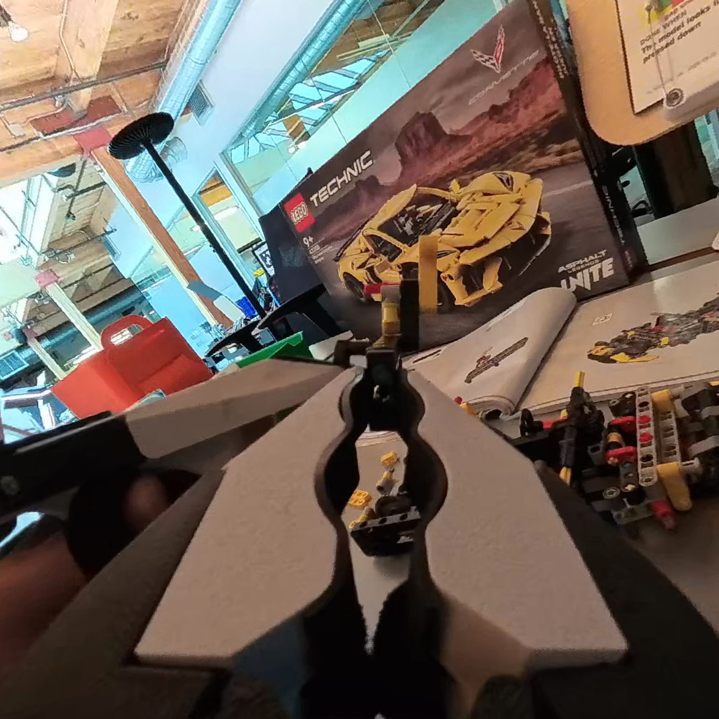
Operator: please estimate depth for pixel (600, 188)
Robot: Along the camera's viewing axis, pixel (600, 188) is 0.47 m out.
Operator: Looking at this photo, would you say pixel (481, 14) is nearer to the camera than pixel (232, 68)? Write 1 for yes and 0 for no.
Robot: 1
Operator: Pixel (600, 188) and pixel (618, 391): distance?
Robot: Going straight from pixel (600, 188) to pixel (618, 391) covers 0.24 m.
